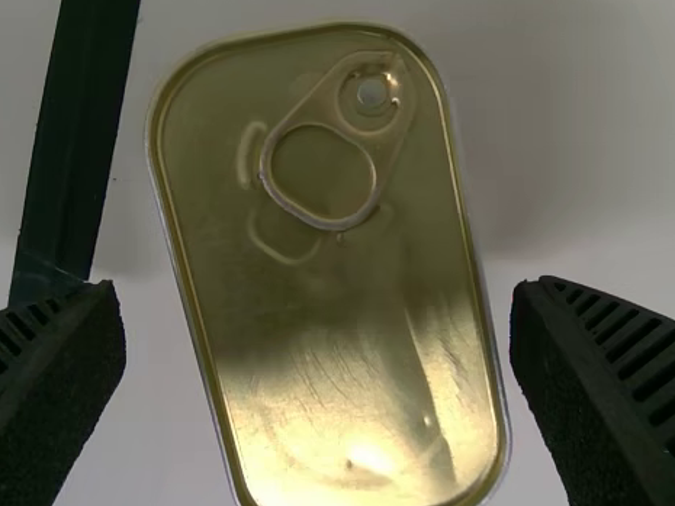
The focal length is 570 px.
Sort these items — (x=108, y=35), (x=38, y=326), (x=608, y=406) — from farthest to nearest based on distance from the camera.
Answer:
(x=108, y=35), (x=38, y=326), (x=608, y=406)

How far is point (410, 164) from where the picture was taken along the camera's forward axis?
4.06 inches

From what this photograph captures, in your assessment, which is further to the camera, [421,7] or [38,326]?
[421,7]

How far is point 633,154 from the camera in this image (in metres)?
0.152

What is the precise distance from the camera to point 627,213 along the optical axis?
15.4 cm

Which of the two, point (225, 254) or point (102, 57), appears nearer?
point (225, 254)

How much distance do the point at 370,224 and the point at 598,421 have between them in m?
0.050

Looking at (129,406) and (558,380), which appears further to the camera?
(129,406)

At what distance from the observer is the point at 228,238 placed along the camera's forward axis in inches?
4.17

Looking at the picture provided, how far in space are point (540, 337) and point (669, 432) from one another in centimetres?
3.2

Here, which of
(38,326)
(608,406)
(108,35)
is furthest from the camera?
(108,35)

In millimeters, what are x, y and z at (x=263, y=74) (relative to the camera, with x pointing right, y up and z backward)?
(-13, 32, -102)

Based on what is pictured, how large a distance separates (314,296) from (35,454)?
51 millimetres

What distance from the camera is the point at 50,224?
5.96 inches

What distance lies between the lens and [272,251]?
0.348ft

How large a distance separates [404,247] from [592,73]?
0.276ft

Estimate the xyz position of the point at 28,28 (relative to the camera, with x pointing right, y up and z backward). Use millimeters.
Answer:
(-77, 56, -144)

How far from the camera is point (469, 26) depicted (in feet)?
0.480

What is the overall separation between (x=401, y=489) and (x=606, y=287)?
0.281ft

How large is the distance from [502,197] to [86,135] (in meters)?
0.110

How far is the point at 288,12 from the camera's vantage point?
14.5 cm

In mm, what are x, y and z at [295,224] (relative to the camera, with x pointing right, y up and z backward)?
(-8, 5, -106)

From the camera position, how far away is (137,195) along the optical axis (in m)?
0.151
